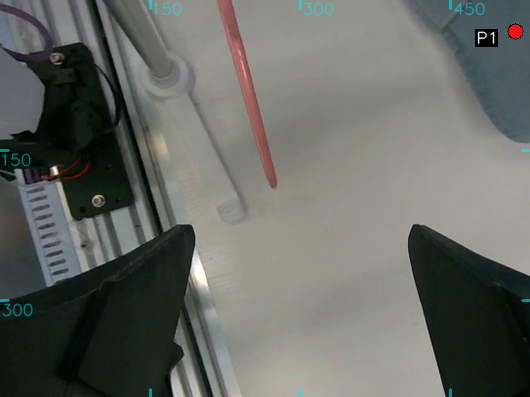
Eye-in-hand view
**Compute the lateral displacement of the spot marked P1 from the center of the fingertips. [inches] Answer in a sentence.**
It's 9.4 inches right.

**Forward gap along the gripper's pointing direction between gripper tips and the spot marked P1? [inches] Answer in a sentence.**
I'd say 12.5 inches.

